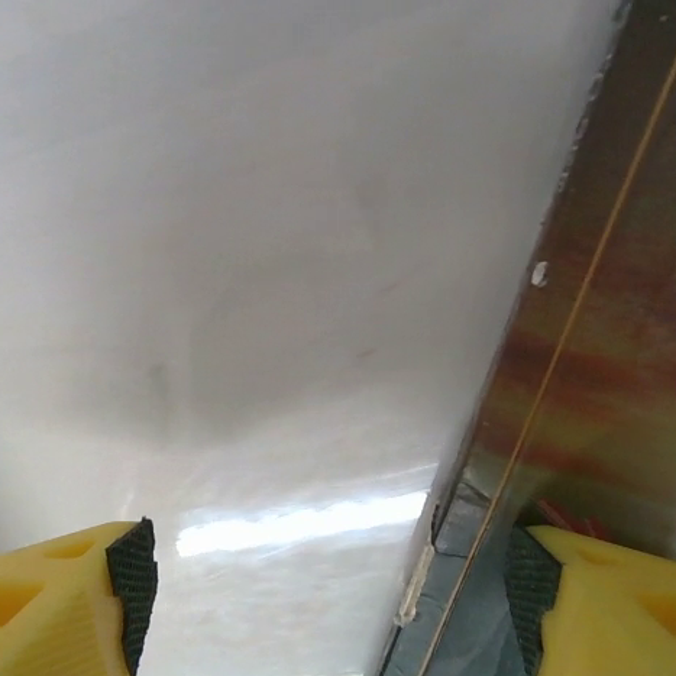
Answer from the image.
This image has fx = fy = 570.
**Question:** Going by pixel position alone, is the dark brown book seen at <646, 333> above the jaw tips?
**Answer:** yes

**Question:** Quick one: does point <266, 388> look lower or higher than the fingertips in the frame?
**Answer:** higher

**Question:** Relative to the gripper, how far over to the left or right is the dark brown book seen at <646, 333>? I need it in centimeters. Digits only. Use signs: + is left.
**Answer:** -4.4

